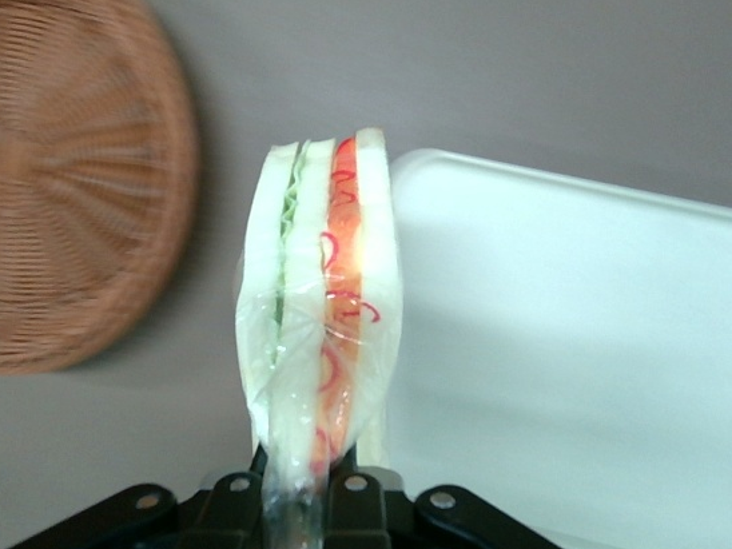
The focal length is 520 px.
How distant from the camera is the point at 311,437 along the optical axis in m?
0.13

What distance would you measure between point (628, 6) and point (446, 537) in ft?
1.17

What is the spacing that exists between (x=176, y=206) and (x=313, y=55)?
0.14 meters

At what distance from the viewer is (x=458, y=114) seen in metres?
0.35

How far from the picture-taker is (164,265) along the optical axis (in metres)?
0.33

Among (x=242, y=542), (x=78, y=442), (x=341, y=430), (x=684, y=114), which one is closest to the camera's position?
(x=242, y=542)

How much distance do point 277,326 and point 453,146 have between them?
255 mm

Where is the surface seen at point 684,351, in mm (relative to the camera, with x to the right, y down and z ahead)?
(216, 53, 355)

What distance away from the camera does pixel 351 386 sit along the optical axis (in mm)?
131

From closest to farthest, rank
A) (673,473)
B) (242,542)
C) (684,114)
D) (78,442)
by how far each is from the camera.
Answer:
(242,542) < (684,114) < (673,473) < (78,442)

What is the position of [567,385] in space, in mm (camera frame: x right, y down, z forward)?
(140, 78, 364)

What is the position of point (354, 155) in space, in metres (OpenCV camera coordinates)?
(-0.004, -0.037, 0.163)

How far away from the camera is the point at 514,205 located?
354mm

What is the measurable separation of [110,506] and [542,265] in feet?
1.02

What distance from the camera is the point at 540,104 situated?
34.6cm

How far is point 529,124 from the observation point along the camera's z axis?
348mm

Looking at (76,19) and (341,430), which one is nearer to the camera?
(341,430)

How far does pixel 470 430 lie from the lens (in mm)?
374

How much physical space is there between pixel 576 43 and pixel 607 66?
0.03 meters

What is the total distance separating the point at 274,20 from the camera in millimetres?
353

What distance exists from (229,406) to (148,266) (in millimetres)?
127

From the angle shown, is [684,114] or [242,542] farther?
[684,114]

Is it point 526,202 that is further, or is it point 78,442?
point 78,442
